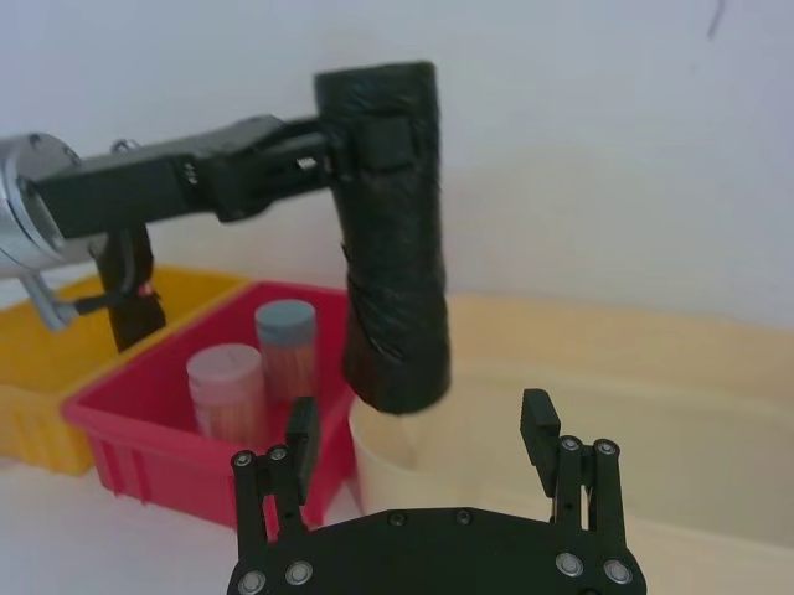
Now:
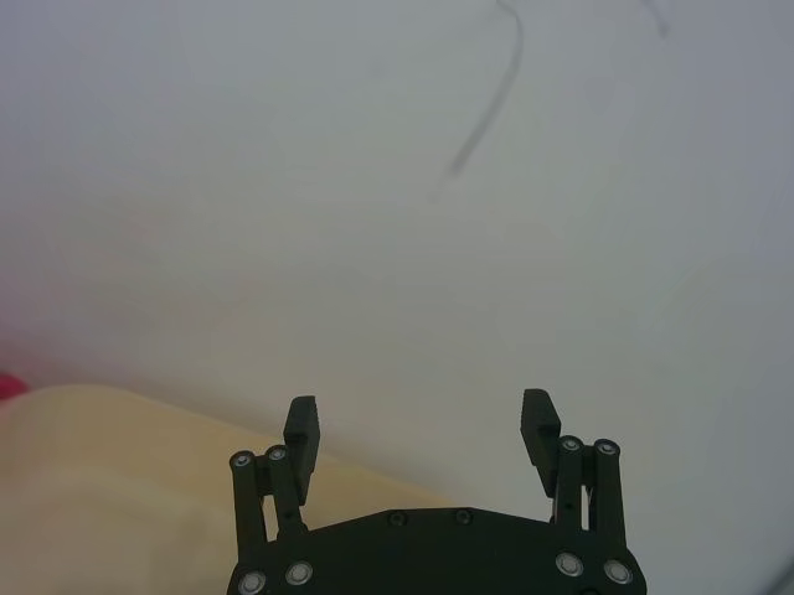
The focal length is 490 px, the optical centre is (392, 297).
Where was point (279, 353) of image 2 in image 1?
[603, 225]
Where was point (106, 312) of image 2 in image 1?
[468, 233]
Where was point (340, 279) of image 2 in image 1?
[645, 150]
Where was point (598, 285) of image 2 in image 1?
out of view
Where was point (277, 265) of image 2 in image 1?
[592, 156]
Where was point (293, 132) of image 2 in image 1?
[591, 51]
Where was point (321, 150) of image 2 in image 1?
[616, 56]
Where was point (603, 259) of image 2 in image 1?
out of view
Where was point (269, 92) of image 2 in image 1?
[570, 29]
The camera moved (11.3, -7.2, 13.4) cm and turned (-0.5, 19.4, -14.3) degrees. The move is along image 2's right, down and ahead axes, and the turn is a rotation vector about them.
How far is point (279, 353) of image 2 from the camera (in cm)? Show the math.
Same point in image 1: (603, 225)
Lens distortion: small
Without the rotation = (603, 225) rotated by (0.5, -19.4, 14.3) degrees = (438, 257)
Shift in x = 438 - 279 = 159 px
Pixels from centre = 438 - 392 = 46 px
Depth = (focal length * move right - pixels from centre * move ahead) / shift = (490 * 11.3 - 46 * 13.4) / 159 = (5537 - 616.4) / 159 = 4920.6 / 159 = 30.9 cm
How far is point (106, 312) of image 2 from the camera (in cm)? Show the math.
Same point in image 1: (468, 233)
Lens distortion: small
Without the rotation = (468, 233) rotated by (0.5, -19.4, 14.3) degrees = (316, 229)
Shift in x = 316 - 106 = 210 px
Pixels from centre = 316 - 392 = -76 px
Depth = (focal length * move right - pixels from centre * move ahead) / shift = (490 * 11.3 - (-76) * 13.4) / 210 = (5537 - (-1018.4)) / 210 = 6555.4 / 210 = 31.2 cm
